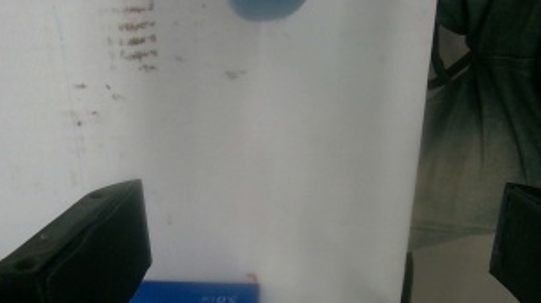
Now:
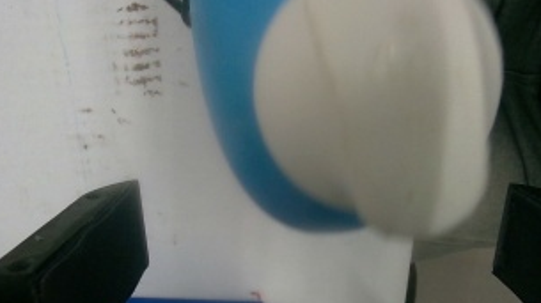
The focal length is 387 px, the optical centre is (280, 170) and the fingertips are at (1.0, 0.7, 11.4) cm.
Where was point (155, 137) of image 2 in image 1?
[150, 113]
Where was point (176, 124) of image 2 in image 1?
[172, 101]
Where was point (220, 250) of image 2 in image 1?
[216, 231]
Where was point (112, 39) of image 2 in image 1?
[107, 13]
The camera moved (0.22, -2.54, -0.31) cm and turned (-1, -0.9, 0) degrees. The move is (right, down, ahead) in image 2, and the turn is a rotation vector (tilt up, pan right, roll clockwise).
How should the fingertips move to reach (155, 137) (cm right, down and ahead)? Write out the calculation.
Same point in image 1: (150, 113)
Lens distortion: small
With the camera's turn undone = (150, 113) rotated by (1, 0.9, 0) degrees = (156, 106)
Parallax in y = 106 − 137 = -31 px
Pixels from centre = 106 − 170 = -64 px
Depth = (focal length × move down − pixels from centre × move ahead) / parallax = (387 × (-2.54) − (-64) × (-0.31)) / (-31) = (-982.98 − 19.84) / (-31) = -1002.82 / (-31) = 32.3 cm
Right of the camera = (x − centre x) × depth / focal length = (155 − 280) × 32.3 / 387 = -10.4 cm
Down from the camera = (y − centre y) × depth / focal length = (137 − 170) × 32.3 / 387 = -2.8 cm
From the fingertips = (right, down, depth) − fingertips = (-10.4, -2.8, 32.3) − (1.0, 0.7, 11.4) = (-11.4, -3.5, 20.9) cm
If I closed now, would that point be between the fingertips? no
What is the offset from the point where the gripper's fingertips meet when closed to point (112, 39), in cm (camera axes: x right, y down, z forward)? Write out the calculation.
Same point in image 1: (107, 13)
Lens distortion: small
With the camera's turn undone = (107, 13) rotated by (1, 0.9, 0) degrees = (113, 6)
Parallax in y = 6 − 39 = -33 px
Pixels from centre = 6 − 170 = -164 px
Depth = (focal length × move down − pixels from centre × move ahead) / parallax = (387 × (-2.54) − (-164) × (-0.31)) / (-33) = (-982.98 − 50.84) / (-33) = -1033.82 / (-33) = 31.3 cm
Right of the camera ≈ -13.7 cm
Down from the camera ≈ -10.7 cm
From the fingertips = (right, down, depth) − fingertips = (-13.7, -10.7, 31.3) − (1.0, 0.7, 11.4) = (-14.7, -11.4, 19.9) cm
If I closed now, would that point be between the fingertips? no
